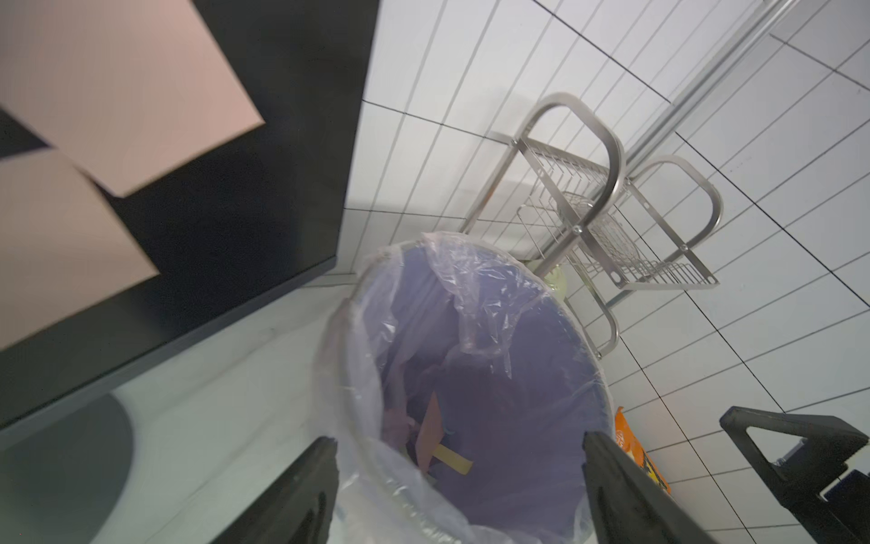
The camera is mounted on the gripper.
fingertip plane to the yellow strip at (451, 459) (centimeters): 17.9
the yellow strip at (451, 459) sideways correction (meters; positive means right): 0.010
